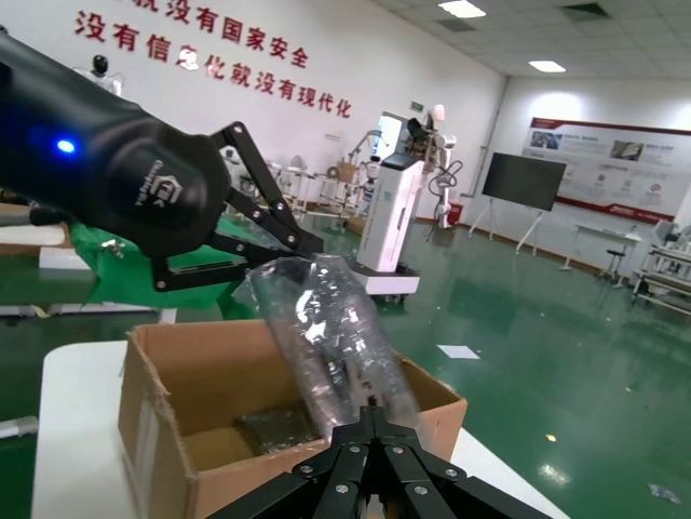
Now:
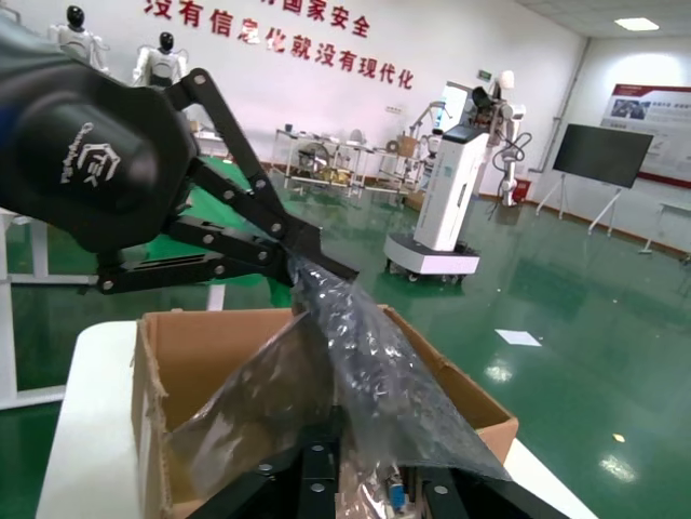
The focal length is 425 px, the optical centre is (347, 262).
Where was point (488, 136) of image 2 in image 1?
[423, 164]
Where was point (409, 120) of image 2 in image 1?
[348, 147]
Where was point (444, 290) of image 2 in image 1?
[387, 309]
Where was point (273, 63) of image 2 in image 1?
[212, 89]
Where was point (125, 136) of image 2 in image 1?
[185, 171]
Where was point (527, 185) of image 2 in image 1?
[460, 209]
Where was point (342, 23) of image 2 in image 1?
[281, 53]
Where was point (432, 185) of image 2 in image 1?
[373, 209]
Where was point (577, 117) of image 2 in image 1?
[501, 146]
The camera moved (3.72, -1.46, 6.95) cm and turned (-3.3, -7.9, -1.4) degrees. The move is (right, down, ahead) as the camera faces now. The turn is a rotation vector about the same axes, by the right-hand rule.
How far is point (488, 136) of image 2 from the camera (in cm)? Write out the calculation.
In image 1: (423, 164)
Lens distortion: small
Corrected for the turn = (423, 164) rotated by (3.3, 7.9, 1.4) degrees = (490, 136)
Shift in x = 490 - 488 = 2 px, too small to triangulate
Estimated depth ≈ 299.5 cm
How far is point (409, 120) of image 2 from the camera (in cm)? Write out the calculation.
In image 1: (348, 147)
Lens distortion: small
Corrected for the turn = (348, 147) rotated by (3.3, 7.9, 1.4) degrees = (411, 120)
Shift in x = 411 - 409 = 2 px, too small to triangulate
Estimated depth ≈ 687.6 cm
